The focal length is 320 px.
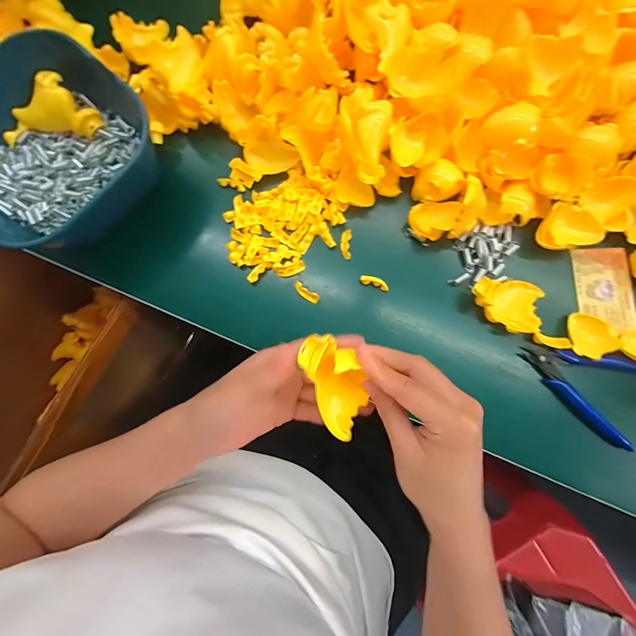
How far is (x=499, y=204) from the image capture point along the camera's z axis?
31.4 centimetres

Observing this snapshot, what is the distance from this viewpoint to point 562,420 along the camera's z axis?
319 millimetres

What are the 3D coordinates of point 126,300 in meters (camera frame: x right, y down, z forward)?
(-0.222, -0.021, 0.375)

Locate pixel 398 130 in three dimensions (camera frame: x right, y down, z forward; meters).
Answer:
(0.077, -0.178, 0.308)

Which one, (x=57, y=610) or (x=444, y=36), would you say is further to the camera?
(x=444, y=36)

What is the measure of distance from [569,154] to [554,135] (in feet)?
0.08

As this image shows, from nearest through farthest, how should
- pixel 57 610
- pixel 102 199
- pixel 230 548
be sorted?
pixel 57 610 → pixel 230 548 → pixel 102 199

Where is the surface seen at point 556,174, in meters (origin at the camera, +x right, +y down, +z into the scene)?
(0.222, -0.134, 0.302)

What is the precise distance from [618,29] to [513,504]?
68.5 centimetres

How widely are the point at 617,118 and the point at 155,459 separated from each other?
51.1 centimetres

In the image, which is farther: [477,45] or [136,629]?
[477,45]

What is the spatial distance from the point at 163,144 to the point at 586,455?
1.778 feet

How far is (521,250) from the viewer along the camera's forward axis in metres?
0.36

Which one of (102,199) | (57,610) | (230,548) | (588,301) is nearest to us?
(57,610)

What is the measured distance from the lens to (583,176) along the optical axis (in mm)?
297

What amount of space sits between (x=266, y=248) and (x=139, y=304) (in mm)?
185

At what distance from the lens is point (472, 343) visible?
32.2cm

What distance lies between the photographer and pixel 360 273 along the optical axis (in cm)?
33.4

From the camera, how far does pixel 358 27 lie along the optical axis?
30.2cm

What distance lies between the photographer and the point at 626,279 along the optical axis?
32.5 cm

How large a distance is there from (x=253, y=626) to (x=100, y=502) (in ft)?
0.47

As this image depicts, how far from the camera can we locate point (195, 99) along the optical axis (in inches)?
12.70
